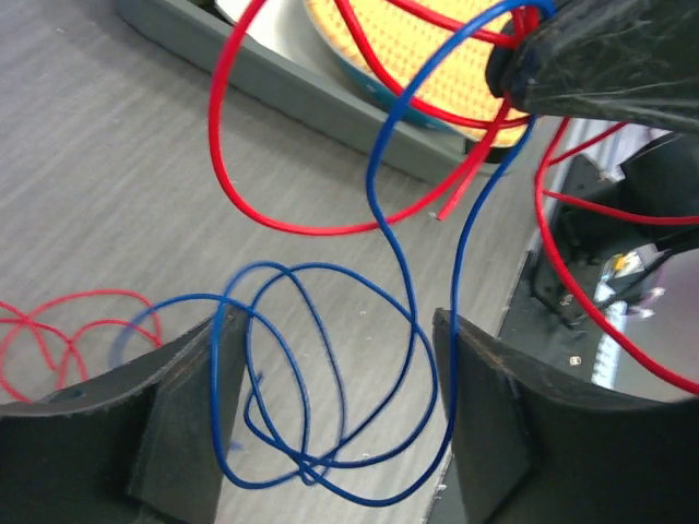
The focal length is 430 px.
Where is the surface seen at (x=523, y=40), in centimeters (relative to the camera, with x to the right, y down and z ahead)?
(3.2, -4.1, 7.8)

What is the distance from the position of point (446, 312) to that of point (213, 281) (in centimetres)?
17.4

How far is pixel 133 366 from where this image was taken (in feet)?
0.300

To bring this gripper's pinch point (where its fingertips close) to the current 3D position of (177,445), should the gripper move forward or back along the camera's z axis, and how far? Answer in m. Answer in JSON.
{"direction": "back", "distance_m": 0.063}

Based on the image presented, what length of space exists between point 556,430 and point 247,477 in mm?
221

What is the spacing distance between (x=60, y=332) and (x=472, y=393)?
0.718ft

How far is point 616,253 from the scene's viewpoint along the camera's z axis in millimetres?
391

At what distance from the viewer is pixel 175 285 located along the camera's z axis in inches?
10.11

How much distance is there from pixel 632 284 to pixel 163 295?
0.414 metres

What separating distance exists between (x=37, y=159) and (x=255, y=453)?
21.1 cm

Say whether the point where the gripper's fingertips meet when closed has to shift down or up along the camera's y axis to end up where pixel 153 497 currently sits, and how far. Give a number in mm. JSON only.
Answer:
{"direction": "down", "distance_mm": 23}

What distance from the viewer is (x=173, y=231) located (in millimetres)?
265

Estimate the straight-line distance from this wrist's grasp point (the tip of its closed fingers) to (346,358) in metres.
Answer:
0.147

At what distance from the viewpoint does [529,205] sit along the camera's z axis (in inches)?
16.39

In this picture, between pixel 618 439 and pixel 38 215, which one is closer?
pixel 618 439

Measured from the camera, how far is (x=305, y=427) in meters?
0.262

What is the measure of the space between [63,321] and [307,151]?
19.5 cm

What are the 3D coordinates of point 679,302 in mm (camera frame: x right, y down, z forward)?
(368, 43, 474)

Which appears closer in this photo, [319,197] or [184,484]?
[184,484]

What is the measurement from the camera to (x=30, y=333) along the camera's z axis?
219 mm

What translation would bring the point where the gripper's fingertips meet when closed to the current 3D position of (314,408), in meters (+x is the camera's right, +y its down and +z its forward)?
(-0.020, 0.073, 0.120)

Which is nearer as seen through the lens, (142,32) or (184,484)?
(184,484)

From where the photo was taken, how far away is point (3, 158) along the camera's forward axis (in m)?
0.238

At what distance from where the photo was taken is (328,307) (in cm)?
29.5

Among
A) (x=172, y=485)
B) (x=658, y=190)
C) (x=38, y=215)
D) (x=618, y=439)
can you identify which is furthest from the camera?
(x=658, y=190)

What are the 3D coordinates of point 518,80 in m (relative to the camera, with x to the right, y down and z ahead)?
(0.031, -0.034, 0.079)

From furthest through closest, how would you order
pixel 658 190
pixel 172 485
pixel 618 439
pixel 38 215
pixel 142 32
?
pixel 658 190
pixel 142 32
pixel 38 215
pixel 172 485
pixel 618 439
